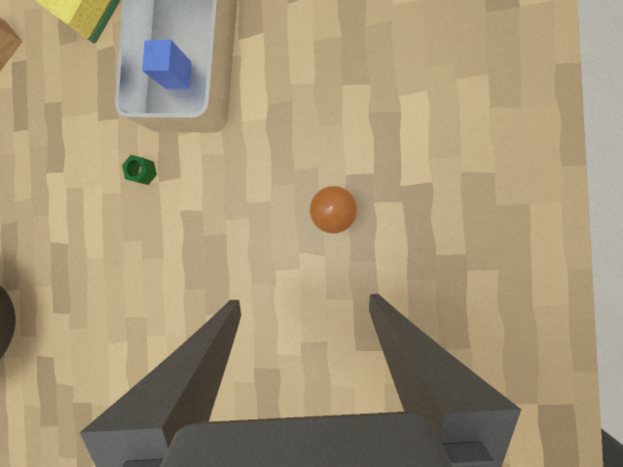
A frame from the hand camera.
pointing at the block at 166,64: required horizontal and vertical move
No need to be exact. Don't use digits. left twelve centimetres and up seventeen centimetres
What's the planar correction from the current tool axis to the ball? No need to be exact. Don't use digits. right two centimetres and up six centimetres
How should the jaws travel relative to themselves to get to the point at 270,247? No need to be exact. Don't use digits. left three centimetres, up one centimetre and forward eight centimetres
